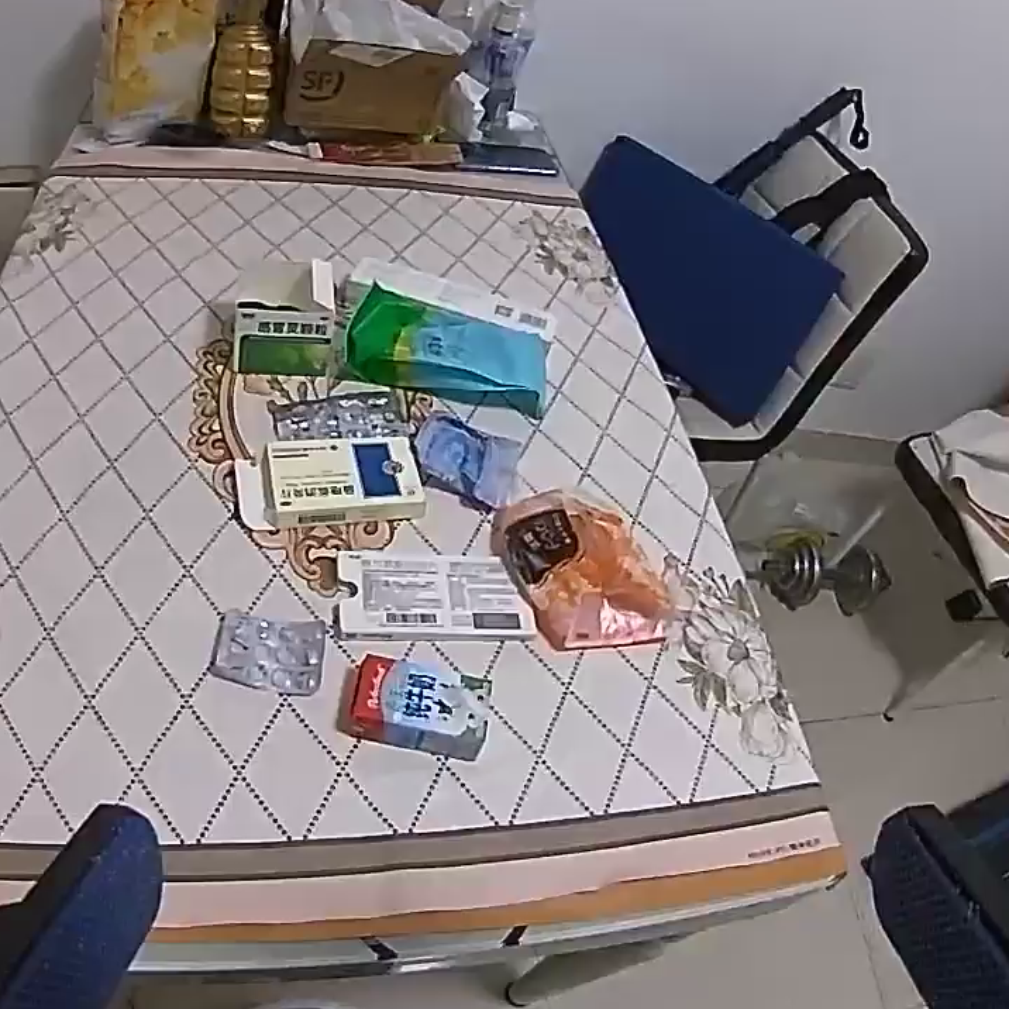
If this photo were printed on thin paper and held up to a light, would the white slip look to the left or right of the blister pack when seen from the front?

right

Does the orange wrapper sit sideways between the blister pack and the image's left edge?

no

